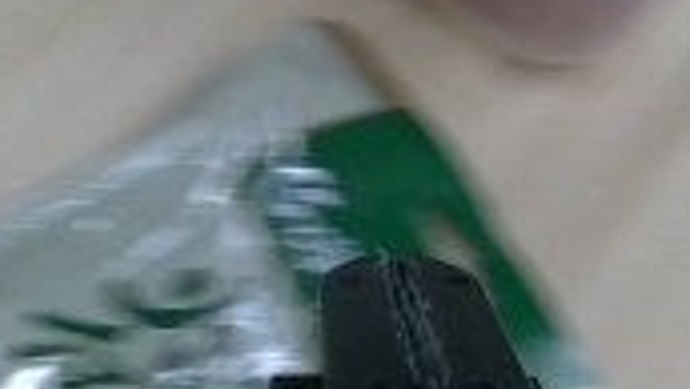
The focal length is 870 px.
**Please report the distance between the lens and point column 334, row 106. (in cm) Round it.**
Roughly 19 centimetres.

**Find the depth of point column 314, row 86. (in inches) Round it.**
Its depth is about 8 inches.

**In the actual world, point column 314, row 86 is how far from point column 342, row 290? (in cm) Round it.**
That's roughly 9 centimetres.

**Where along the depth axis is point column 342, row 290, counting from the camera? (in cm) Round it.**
About 11 centimetres from the camera.

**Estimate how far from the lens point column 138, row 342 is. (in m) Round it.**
The camera is 0.17 metres from point column 138, row 342.

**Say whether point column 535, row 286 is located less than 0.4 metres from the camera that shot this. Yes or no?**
Yes.

